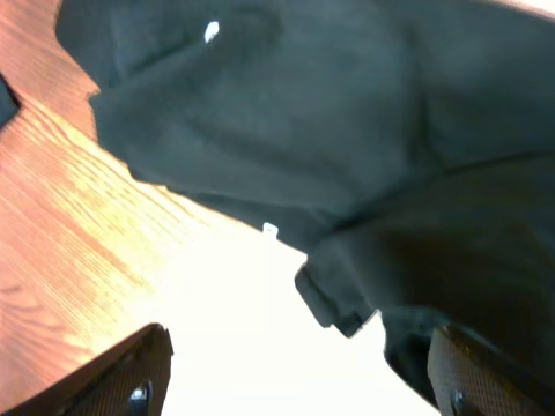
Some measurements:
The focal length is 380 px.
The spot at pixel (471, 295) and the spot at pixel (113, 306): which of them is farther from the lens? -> spot at pixel (113, 306)
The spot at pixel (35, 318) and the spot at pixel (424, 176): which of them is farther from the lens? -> spot at pixel (35, 318)
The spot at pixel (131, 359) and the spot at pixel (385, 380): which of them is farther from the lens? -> spot at pixel (385, 380)
